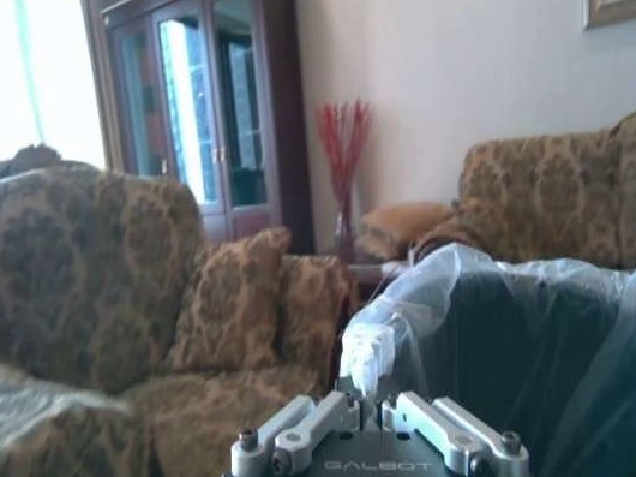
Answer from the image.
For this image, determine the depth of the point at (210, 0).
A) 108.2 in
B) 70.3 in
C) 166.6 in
A
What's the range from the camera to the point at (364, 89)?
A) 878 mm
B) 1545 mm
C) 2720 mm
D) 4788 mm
C
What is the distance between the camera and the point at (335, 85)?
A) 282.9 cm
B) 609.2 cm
A
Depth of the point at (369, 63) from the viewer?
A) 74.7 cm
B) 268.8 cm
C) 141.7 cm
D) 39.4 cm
B
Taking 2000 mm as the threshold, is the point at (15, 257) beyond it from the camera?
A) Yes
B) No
B
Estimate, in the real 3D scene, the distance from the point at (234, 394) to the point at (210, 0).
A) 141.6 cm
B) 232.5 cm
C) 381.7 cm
B
